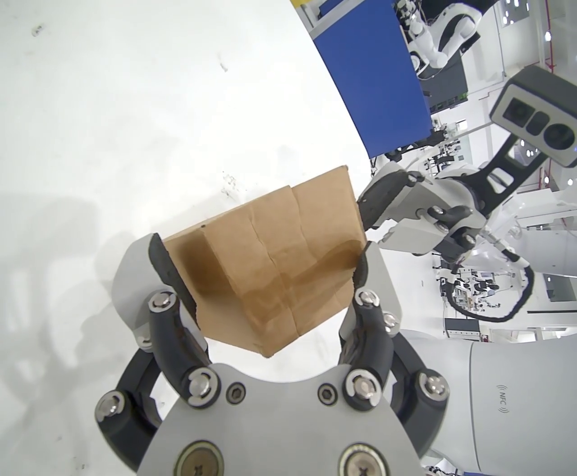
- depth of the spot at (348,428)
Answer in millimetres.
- 51 mm
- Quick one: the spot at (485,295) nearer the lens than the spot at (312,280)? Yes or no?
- No
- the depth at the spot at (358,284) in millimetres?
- 98 mm
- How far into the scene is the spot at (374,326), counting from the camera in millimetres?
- 74 mm
